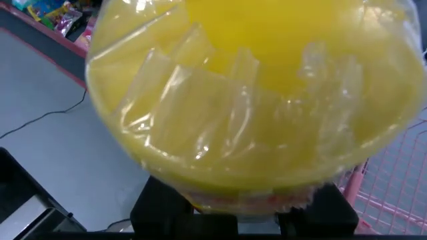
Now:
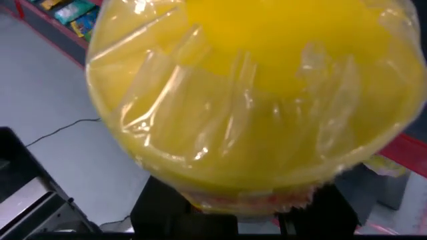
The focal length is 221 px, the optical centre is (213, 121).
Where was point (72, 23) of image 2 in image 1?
[28, 7]
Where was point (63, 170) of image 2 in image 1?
[32, 163]
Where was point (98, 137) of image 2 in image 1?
[68, 128]
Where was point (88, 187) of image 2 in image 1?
[57, 178]
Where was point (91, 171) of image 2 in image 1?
[60, 162]
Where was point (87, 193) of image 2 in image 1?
[56, 183]
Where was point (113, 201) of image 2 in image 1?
[83, 190]
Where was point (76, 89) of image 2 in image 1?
[46, 83]
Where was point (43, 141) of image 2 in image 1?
[10, 136]
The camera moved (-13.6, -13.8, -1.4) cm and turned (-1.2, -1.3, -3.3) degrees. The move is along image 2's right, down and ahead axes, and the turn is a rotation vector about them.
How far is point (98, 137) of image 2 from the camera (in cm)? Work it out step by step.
Same point in image 1: (68, 128)
Lens distortion: small
Without the rotation = (68, 128) rotated by (1.2, 1.3, 3.3) degrees = (75, 115)
Parallax in x = 75 − 98 = -23 px
Pixels from centre = 75 − 213 = -138 px
Depth = (focal length × move right − pixels from centre × move ahead) / parallax = (221 × (-13.6) − (-138) × (-1.4)) / (-23) = (-3005.6 − 193.2) / (-23) = -3198.8 / (-23) = 139.1 cm
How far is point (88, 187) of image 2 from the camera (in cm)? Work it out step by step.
Same point in image 1: (57, 178)
Lens distortion: small
Without the rotation = (57, 178) rotated by (1.2, 1.3, 3.3) degrees = (62, 164)
Parallax in x = 62 − 88 = -26 px
Pixels from centre = 62 − 213 = -151 px
Depth = (focal length × move right − pixels from centre × move ahead) / parallax = (221 × (-13.6) − (-151) × (-1.4)) / (-26) = (-3005.6 − 211.4) / (-26) = -3217 / (-26) = 123.7 cm
